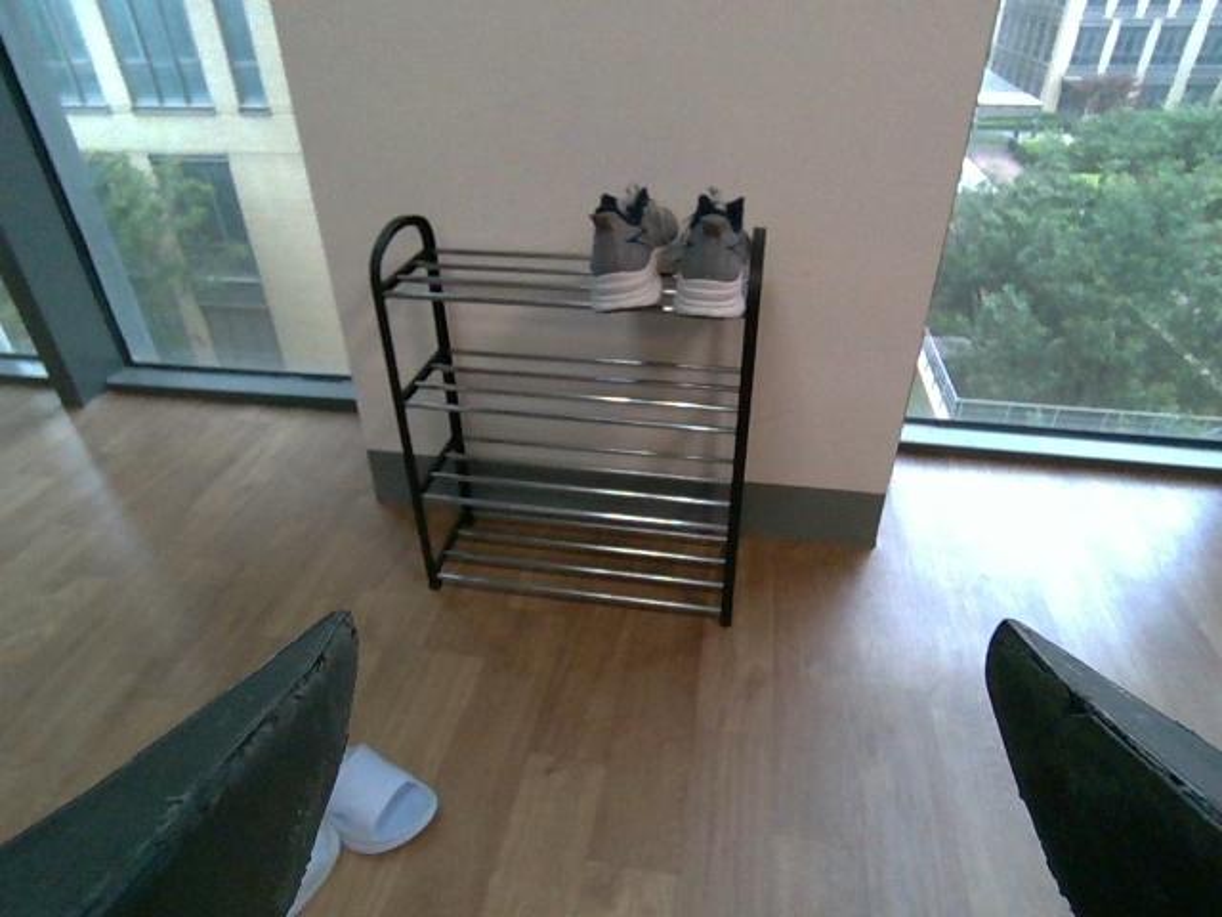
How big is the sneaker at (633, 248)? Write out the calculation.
Actual span ≈ 13.3 cm
Opposite edges: (633, 190), (633, 306)
Span in pixels = 306 - 190 = 116 px
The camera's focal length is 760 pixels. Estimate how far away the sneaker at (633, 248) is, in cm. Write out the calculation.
Depth = focal length × actual span / span in pixels = 760 × 13.3 / 116 = 87.1 cm
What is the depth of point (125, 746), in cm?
102.2
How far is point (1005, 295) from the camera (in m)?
1.370
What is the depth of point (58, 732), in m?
1.043
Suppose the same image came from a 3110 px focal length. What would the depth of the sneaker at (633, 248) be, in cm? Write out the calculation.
Depth = focal length × actual span / span in pixels = 3110 × 13.3 / 116 = 356.6 cm
